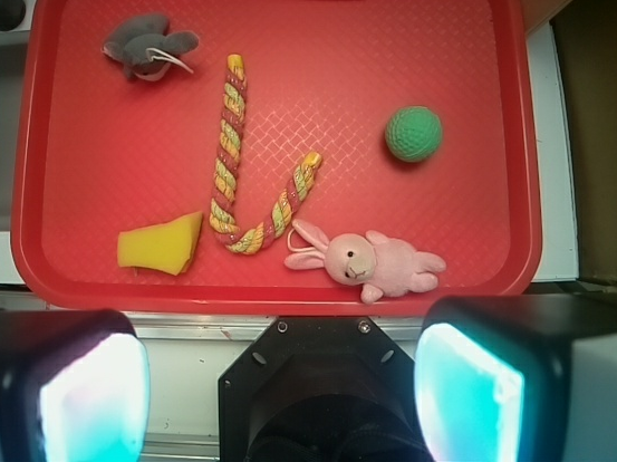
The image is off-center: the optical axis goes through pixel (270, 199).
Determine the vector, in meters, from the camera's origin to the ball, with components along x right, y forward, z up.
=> (0.105, 0.265, 0.047)
